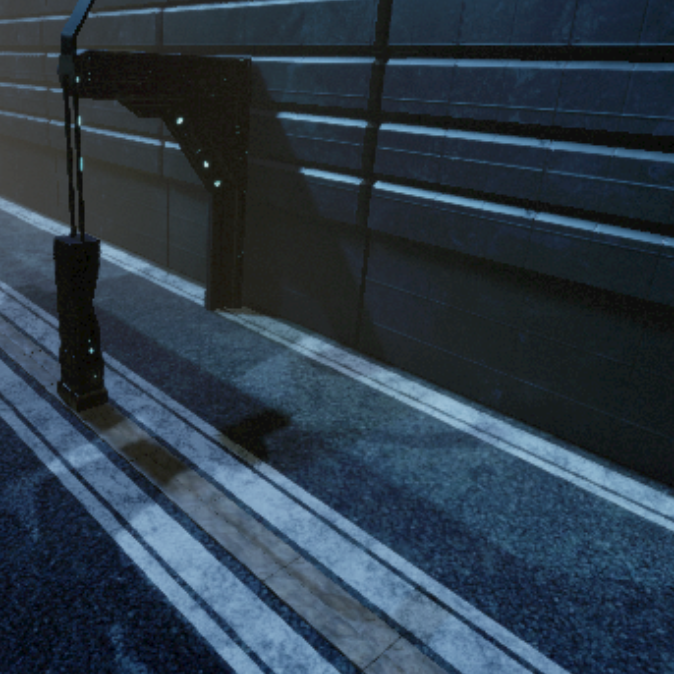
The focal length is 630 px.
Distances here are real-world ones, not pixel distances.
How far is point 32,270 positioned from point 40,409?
6805mm

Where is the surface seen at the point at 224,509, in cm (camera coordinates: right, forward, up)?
(-132, 720, -196)

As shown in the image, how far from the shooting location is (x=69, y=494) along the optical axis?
7.07 meters

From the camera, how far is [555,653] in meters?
6.15

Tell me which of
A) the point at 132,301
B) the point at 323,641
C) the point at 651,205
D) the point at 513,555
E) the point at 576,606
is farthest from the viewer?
the point at 132,301

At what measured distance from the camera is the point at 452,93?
9.02 meters

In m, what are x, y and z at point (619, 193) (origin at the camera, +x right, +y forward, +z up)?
(3.28, 8.05, 1.74)

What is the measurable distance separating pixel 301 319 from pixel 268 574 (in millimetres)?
6599

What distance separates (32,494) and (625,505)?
278 inches

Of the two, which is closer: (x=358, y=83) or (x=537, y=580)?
(x=537, y=580)

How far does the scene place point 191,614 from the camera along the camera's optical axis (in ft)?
19.2

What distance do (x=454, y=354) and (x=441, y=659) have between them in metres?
5.20

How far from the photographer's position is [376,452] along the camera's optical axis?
28.6 ft

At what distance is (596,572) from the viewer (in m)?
7.20

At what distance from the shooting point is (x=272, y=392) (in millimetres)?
9920

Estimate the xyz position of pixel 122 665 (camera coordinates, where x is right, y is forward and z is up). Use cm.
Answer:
(-183, 525, -275)

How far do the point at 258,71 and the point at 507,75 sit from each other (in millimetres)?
4835

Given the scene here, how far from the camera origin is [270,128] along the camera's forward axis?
11435 millimetres

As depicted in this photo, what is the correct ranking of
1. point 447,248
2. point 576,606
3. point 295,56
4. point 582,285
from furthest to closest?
point 295,56, point 447,248, point 582,285, point 576,606

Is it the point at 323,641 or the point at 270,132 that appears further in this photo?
the point at 270,132

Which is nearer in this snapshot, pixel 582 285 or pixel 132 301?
pixel 582 285

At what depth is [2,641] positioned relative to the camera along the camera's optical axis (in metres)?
5.23

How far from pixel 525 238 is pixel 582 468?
3.11m
